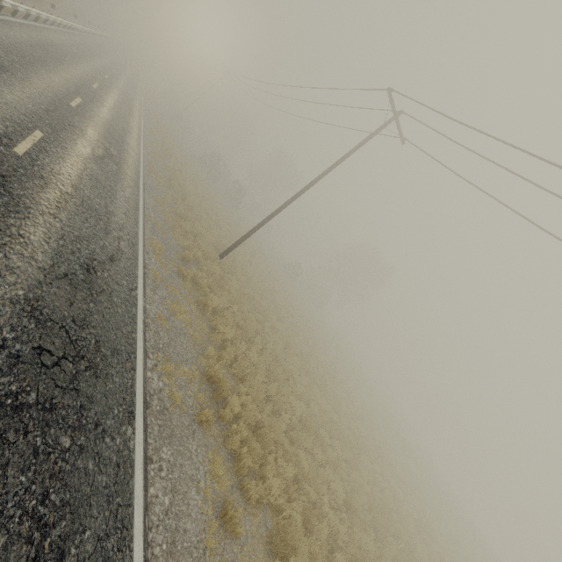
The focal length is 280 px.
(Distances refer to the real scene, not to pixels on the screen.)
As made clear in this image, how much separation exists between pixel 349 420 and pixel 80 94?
75.3ft

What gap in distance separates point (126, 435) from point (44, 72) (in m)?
15.6

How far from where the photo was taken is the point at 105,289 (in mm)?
6418

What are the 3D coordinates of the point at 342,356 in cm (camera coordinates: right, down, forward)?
(690, 859, 3178)

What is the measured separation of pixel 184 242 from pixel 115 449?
10.0 meters

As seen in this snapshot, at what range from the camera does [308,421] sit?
429 inches

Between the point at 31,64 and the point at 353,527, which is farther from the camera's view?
the point at 31,64

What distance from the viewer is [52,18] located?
17969 millimetres

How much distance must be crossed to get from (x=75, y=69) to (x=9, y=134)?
548 inches

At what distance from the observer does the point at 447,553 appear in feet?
51.5

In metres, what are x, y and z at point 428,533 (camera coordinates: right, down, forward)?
(7.84, 13.39, 14.90)

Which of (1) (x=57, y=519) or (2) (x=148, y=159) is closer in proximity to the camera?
(1) (x=57, y=519)

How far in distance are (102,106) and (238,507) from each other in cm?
2034

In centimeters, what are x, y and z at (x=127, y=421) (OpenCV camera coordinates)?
(-261, 240, 478)

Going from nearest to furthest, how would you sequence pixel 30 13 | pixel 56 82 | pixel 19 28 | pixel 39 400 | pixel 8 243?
pixel 39 400
pixel 8 243
pixel 56 82
pixel 19 28
pixel 30 13

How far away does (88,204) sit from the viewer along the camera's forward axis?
8094mm

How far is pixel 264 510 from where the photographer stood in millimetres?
6449

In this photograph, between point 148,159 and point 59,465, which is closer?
point 59,465

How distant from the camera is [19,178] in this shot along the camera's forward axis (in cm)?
633

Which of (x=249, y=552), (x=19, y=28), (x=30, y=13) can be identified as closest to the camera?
(x=249, y=552)

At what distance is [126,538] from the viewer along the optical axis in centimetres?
369
